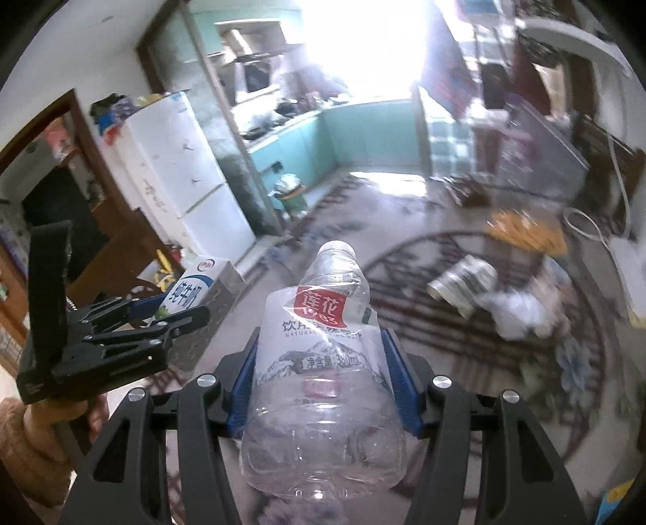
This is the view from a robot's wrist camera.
Operator: Give the depth of the surface at x=450, y=237 relative to the camera. Answer in cm.
Robot: 41.2 centimeters
Operator: Find the depth of the spot at x=464, y=282. Answer in cm.
Robot: 28.5 centimeters
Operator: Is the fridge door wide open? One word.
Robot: No
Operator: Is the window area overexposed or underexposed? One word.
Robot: Overexposed
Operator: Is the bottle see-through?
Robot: Yes, it's clear plastic.
Operator: Depth of the white fridge at x=189, y=170 from the viewer, in cm?
Robot: 144.9 centimeters
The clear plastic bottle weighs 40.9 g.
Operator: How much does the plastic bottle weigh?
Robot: The plastic bottle weighs 40.9 g.
